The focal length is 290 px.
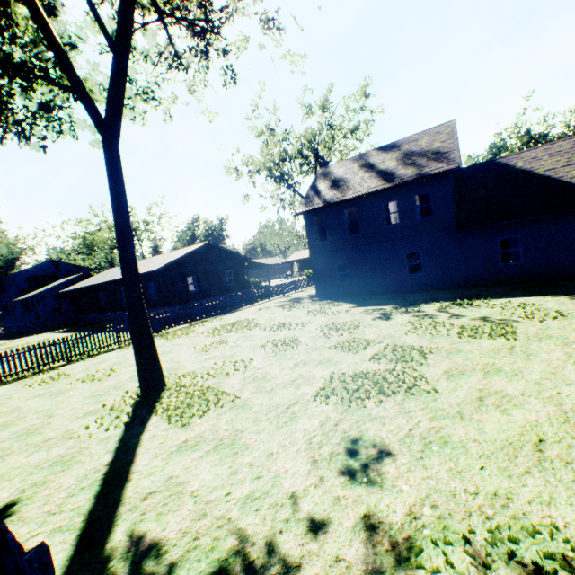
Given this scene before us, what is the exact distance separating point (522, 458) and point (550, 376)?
9.16 ft

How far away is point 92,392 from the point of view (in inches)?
360

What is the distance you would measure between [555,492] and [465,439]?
110 centimetres

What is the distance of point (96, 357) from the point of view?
14.6 metres

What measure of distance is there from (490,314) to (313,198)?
16047 millimetres

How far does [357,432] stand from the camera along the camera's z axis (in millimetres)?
4789

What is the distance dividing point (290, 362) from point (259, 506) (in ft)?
17.2

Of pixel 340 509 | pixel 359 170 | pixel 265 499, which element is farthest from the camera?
pixel 359 170

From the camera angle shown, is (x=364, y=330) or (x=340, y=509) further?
(x=364, y=330)

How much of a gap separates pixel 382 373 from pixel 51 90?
12313mm

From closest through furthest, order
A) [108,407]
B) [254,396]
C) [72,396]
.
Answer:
[254,396], [108,407], [72,396]

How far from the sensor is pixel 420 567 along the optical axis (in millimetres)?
2619

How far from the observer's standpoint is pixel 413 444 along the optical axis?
4.28m

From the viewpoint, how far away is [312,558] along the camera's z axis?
287 cm

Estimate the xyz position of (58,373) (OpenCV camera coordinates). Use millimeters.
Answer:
(-9842, 3693, 12375)

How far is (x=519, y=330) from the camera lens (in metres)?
8.32

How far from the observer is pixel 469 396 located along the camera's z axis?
530 centimetres

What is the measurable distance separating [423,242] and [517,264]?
502cm

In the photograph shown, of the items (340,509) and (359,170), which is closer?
(340,509)

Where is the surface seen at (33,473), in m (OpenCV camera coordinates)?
(-4.56, 3.35, 5.16)

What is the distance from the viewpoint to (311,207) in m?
22.1

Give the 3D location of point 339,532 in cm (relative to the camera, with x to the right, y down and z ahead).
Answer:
(56, 264, 310)
